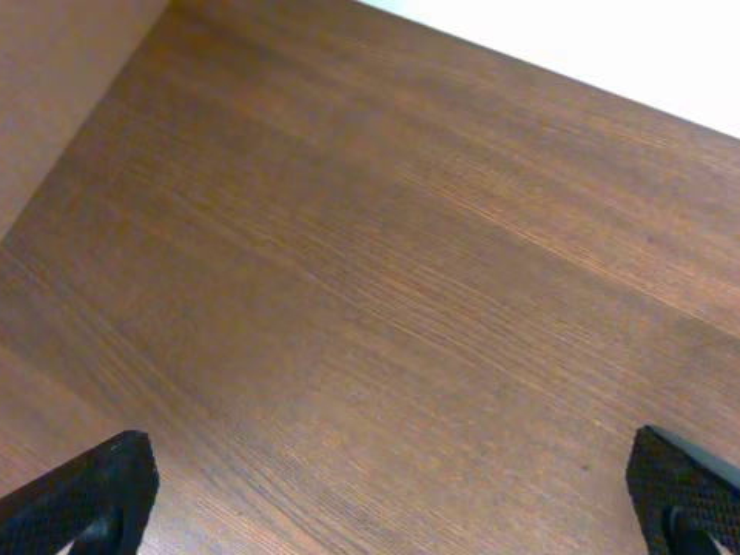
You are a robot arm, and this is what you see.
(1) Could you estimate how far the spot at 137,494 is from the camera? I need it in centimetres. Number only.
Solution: 9.2
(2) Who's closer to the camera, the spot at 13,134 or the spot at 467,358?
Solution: spot at 467,358
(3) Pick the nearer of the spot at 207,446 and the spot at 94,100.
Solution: spot at 207,446
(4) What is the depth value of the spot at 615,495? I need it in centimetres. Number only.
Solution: 32.8
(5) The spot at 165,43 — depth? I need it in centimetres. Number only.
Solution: 50.5
